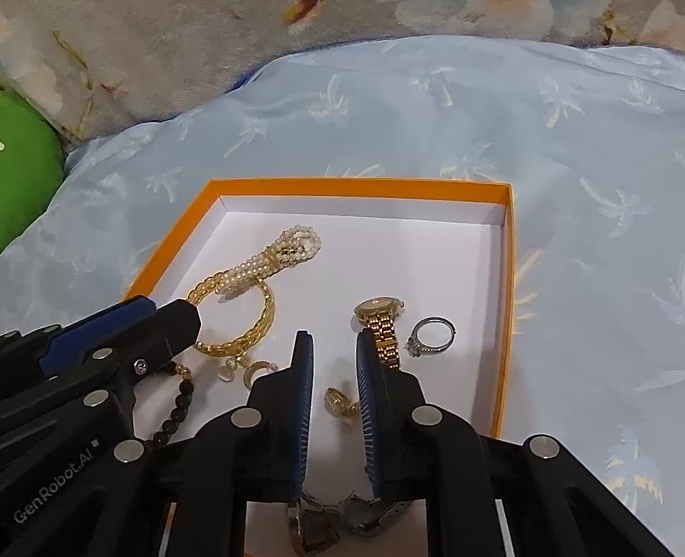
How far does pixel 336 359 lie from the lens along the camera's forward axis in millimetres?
187

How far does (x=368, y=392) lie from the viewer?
3.60 inches

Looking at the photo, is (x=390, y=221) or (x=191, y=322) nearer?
(x=191, y=322)

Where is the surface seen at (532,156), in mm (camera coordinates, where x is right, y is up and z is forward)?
(127, 78, 222)

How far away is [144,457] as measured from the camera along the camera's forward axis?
0.212ft

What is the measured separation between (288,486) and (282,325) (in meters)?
0.140

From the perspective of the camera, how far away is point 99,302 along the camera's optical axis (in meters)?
0.255

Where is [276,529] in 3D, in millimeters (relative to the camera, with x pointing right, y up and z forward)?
(-28, -109, 139)

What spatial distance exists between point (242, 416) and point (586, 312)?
0.550ft

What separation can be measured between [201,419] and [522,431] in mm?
154

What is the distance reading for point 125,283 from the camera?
26.0 cm

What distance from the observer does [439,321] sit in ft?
0.608

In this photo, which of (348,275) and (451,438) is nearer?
(451,438)

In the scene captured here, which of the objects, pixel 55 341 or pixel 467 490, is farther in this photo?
pixel 55 341

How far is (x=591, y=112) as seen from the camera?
0.222 metres

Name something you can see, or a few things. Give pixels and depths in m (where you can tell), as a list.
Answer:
- silver ring [432, 333]
- gold watch [382, 322]
- pale blue bedsheet [641, 204]: 0.183 m
- darker metal watch [318, 533]: 0.125 m
- black bead bracelet [180, 404]

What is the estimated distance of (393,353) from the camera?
17.5 cm

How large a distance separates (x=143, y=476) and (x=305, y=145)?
26.6 centimetres
